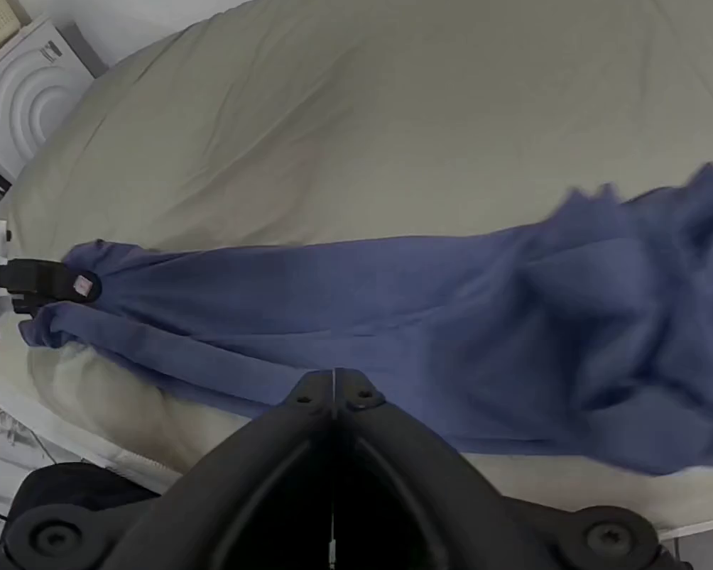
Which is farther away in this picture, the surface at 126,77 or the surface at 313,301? It's the surface at 126,77.
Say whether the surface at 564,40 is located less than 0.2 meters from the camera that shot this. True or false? false
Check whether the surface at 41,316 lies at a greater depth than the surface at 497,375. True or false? true
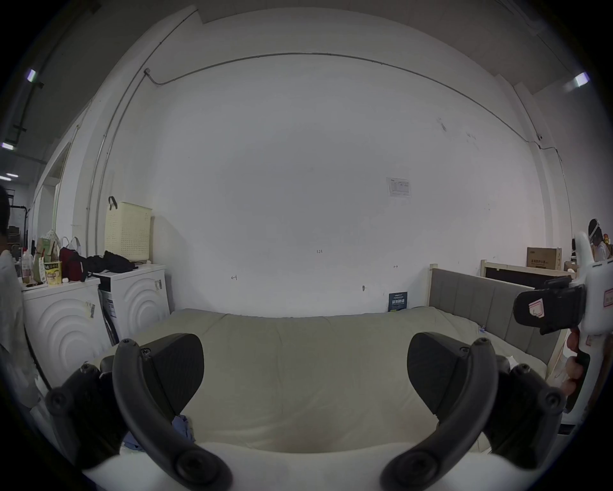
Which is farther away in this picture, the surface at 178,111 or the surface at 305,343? It's the surface at 178,111.
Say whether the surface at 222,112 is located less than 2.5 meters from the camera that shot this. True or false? true
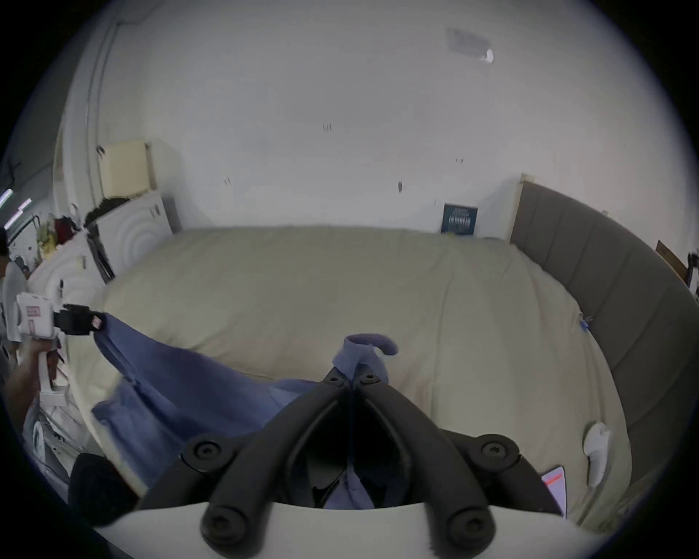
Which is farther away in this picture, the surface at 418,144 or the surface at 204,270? It's the surface at 418,144.
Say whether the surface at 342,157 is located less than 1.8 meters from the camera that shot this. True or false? true
